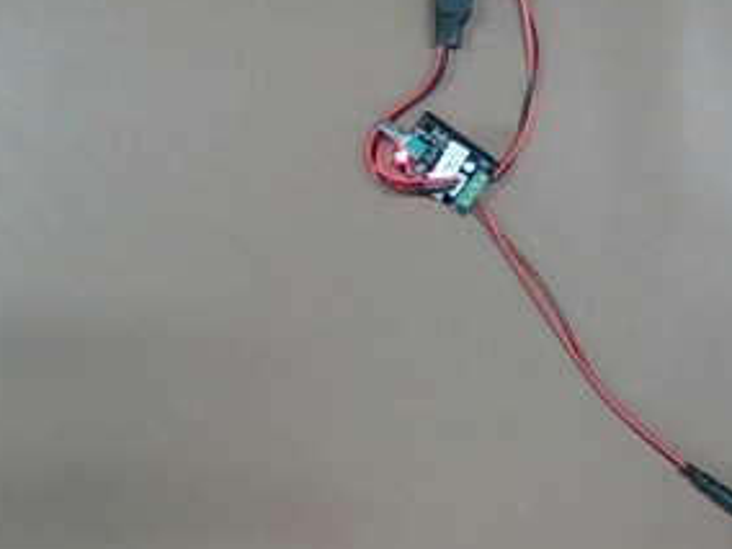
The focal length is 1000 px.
Operator: Checking: how far is pixel (462, 163) from my camera right now (metres)?
Robot: 0.540 m
Operator: distance from camera to pixel (70, 171) (metres)?
Robot: 0.567 m
Operator: Calculate the distance from pixel (483, 442) to pixel (601, 408). (in metres)
Robot: 0.070 m
Operator: Distance from camera to pixel (3, 251): does it exceed 0.25 m?
Robot: yes
Operator: How far back from the lens is pixel (403, 101) (metres)?
Robot: 0.551 m
